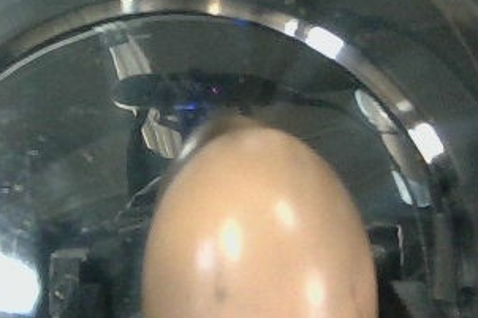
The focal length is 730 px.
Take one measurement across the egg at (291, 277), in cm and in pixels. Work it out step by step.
Physical span ≈ 4.9 cm
Edge pixels: (141, 277), (375, 277)
Span in pixels = 375 − 141 = 234 px
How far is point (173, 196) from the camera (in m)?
0.16
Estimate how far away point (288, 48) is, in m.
0.17
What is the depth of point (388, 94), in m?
0.17
